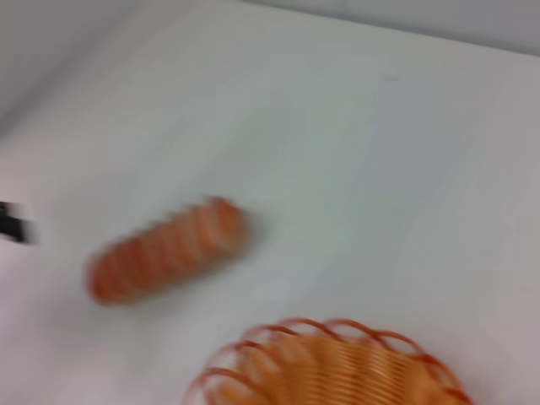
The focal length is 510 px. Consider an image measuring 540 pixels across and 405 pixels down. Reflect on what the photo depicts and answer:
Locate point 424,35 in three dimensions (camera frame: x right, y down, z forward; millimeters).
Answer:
(139, -158, 481)

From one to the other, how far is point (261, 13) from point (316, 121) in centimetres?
22.0

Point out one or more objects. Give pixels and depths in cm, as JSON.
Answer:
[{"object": "bread", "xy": [164, 251], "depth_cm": 40.3}]

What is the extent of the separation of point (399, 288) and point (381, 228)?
0.052 metres

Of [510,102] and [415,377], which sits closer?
[415,377]

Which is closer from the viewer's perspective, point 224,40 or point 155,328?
point 155,328

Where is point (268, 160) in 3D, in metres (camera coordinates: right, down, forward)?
(-0.007, -0.040, 0.475)

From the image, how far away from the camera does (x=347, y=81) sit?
1.610 ft

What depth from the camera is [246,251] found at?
1.399ft

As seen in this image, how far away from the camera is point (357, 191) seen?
0.413m

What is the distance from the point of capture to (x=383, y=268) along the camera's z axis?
0.366 metres

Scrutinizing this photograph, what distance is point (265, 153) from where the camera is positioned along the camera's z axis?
0.482 metres

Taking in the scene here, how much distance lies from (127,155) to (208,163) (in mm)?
119

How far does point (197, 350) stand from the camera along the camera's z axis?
1.289 ft

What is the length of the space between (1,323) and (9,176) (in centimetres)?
22.5

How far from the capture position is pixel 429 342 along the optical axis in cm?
32.5

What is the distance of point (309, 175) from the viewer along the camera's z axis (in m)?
0.444

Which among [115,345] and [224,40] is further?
[224,40]
